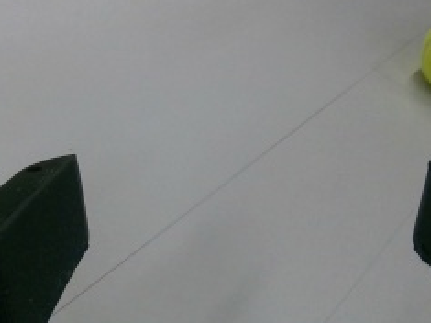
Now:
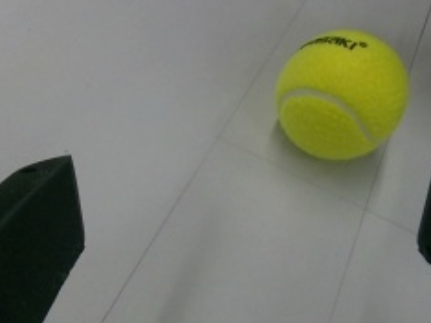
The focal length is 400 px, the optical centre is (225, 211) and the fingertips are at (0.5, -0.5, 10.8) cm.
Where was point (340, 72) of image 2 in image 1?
out of view
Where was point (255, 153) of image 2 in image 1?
[398, 83]
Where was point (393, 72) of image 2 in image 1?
out of view
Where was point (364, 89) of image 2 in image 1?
out of view
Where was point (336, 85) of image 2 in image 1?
out of view
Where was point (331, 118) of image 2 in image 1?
out of view
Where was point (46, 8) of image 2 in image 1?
out of view
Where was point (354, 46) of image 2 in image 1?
out of view
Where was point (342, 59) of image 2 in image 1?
out of view
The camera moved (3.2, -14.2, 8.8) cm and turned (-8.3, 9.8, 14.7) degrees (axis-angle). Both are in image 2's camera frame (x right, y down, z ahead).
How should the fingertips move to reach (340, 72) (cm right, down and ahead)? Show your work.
Same point in image 1: out of view, so can't triangulate
Depth by eye ~ 18.4 cm
Right of the camera = (x - centre x) * depth / focal length = (340 - 225) * 18.4 / 400 = 5.3 cm
Down from the camera = (y - centre y) * depth / focal length = (72 - 211) * 18.4 / 400 = -6.4 cm
Offset = (right, down, depth) - fingertips = (5.3, -6.4, 18.4) - (0.5, -0.5, 10.8) = (4.8, -5.9, 7.6) cm
Between the fingers? no
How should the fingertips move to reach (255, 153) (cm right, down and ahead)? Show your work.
Same point in image 1: (398, 83)
Lens distortion: small
With the camera's turn undone = (398, 83) rotated by (8.3, -9.8, -14.7) degrees = (286, -8)
Disparity in y = -8 - 153 = -161 px
Pixels from centre = -8 - 211 = -219 px
Depth = (focal length * move down - pixels from centre * move ahead) / disparity = (400 * (-14.2) - (-219) * 8.8) / (-161) = (-5680 - (-1927.2)) / (-161) = -3752.8 / (-161) = 23.3 cm
Right of the camera = (x - centre x) * depth / focal length = (255 - 225) * 23.3 / 400 = 1.7 cm
Down from the camera = (y - centre y) * depth / focal length = (153 - 211) * 23.3 / 400 = -3.4 cm
Offset = (right, down, depth) - fingertips = (1.7, -3.4, 23.3) - (0.5, -0.5, 10.8) = (1.2, -2.9, 12.5) cm
Between the fingers? no
